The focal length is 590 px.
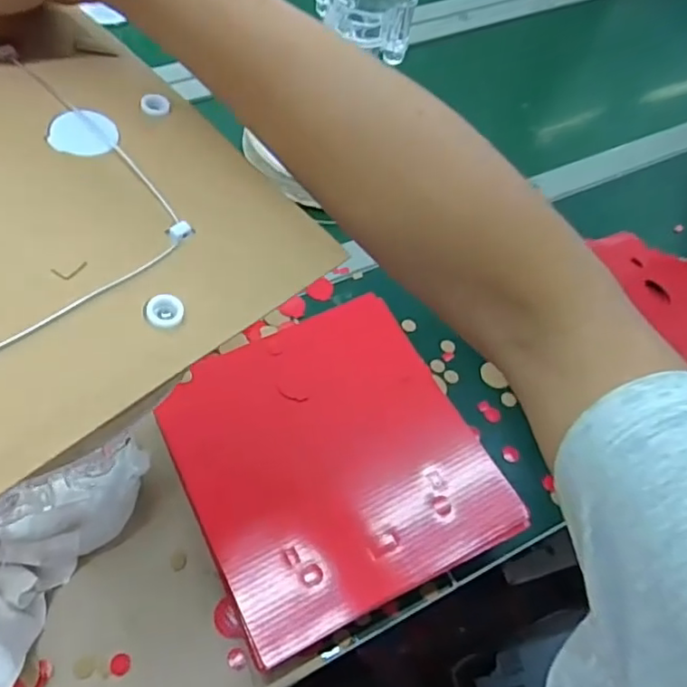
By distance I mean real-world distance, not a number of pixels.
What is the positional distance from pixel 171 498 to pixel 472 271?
340mm

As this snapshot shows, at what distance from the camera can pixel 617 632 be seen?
0.231 meters

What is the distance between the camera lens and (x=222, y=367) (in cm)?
48.3

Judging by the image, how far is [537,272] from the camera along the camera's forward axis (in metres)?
0.225

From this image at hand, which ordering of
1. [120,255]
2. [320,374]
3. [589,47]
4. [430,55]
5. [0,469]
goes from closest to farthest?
[0,469] < [120,255] < [320,374] < [430,55] < [589,47]

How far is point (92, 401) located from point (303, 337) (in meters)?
0.350

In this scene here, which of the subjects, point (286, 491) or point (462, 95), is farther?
point (462, 95)

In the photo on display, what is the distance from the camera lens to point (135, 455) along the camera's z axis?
45.9 centimetres

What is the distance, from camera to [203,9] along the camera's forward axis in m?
0.221

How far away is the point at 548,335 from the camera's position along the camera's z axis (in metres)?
0.232

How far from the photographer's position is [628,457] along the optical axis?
21.3cm

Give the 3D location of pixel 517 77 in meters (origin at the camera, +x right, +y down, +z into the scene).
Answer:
(0.331, -0.522, 1.177)

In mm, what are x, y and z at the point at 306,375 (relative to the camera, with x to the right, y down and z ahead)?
(-34, 25, 500)

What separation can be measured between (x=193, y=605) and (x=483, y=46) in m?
0.973

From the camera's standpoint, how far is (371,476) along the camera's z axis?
47.3 centimetres

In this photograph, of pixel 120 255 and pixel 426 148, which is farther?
pixel 426 148

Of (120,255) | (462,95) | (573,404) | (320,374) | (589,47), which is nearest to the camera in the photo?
(120,255)

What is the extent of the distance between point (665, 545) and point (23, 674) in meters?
0.407

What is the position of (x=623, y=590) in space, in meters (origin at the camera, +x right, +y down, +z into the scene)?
(0.093, 0.083, 0.221)

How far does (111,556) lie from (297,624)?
157 mm

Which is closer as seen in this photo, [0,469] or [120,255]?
[0,469]

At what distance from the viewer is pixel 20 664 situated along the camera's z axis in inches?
15.02

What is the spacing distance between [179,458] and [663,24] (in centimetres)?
144.9
